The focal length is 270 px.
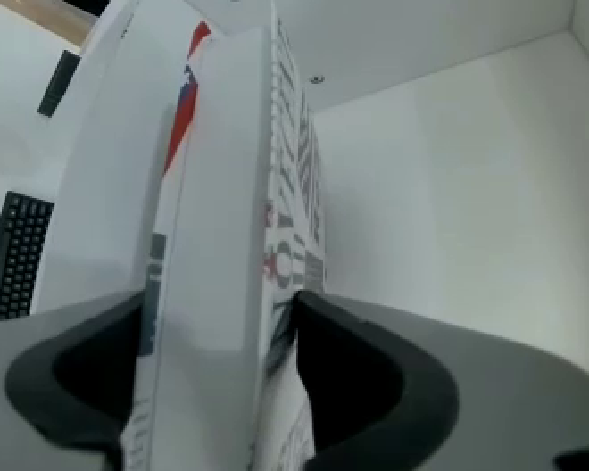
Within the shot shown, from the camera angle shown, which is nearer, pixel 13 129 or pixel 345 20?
pixel 345 20

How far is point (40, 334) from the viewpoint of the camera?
54mm

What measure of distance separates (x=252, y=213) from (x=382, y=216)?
0.198 metres

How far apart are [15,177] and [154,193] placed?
1.722 ft

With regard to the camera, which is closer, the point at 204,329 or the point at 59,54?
the point at 204,329

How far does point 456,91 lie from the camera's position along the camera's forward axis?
0.746 feet

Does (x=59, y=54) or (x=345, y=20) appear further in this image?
(x=59, y=54)

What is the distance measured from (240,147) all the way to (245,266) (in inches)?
1.58

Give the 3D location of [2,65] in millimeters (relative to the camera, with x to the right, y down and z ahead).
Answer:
(-612, -330, 279)

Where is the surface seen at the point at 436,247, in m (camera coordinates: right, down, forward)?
(0.119, 0.013, 0.229)

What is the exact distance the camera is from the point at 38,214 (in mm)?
390

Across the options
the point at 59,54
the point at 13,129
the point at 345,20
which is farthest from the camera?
the point at 59,54

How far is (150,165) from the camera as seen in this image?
131 millimetres

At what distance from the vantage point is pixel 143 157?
0.127 meters

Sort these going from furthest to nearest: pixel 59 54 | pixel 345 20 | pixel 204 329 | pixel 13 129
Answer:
1. pixel 59 54
2. pixel 13 129
3. pixel 345 20
4. pixel 204 329

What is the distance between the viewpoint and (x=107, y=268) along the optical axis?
0.113m

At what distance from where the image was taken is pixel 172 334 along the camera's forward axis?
0.079 meters

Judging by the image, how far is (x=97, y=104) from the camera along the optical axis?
10.0cm

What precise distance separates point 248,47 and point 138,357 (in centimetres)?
12.4

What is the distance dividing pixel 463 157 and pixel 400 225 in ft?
0.265

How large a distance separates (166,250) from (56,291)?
2.65 inches

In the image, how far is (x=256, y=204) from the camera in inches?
3.32

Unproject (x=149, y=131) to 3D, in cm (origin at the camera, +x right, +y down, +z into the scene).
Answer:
(-8.1, -5.7, 12.8)
